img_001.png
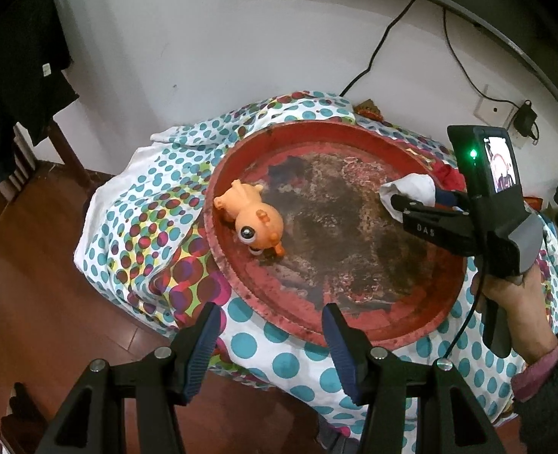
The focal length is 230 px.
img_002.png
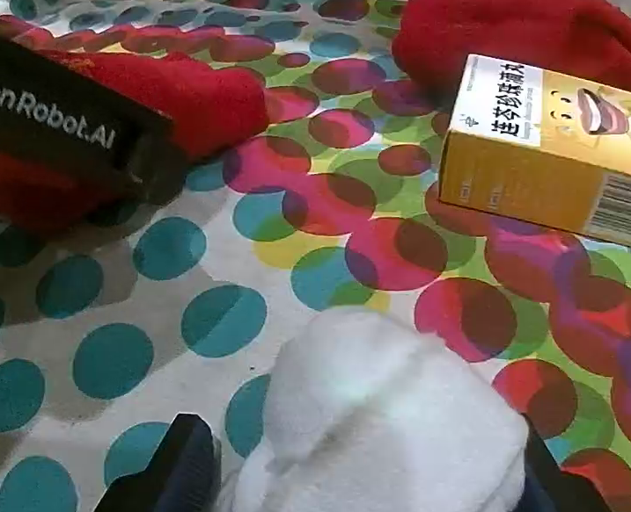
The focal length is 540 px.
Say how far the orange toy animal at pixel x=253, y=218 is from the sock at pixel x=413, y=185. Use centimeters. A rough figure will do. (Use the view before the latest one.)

19

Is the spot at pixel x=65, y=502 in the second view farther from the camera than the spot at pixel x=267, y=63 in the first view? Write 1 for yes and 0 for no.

0

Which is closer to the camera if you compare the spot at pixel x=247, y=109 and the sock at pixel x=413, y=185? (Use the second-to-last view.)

sock at pixel x=413, y=185

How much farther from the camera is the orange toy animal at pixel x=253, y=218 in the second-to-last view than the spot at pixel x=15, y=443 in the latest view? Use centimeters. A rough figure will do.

8

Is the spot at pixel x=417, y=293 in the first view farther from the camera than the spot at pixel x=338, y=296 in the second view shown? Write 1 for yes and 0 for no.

1

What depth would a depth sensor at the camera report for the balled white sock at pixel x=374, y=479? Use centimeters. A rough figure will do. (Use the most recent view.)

8

